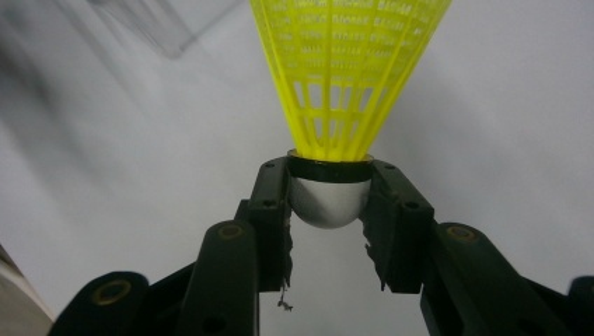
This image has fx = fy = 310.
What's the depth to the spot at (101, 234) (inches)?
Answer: 8.9
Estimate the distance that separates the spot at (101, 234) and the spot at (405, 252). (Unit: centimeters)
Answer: 23.2
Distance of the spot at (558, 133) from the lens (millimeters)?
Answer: 215
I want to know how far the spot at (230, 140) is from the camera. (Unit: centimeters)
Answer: 22.3
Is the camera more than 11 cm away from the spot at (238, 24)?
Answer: Yes.
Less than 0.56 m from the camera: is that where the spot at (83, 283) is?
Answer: Yes.
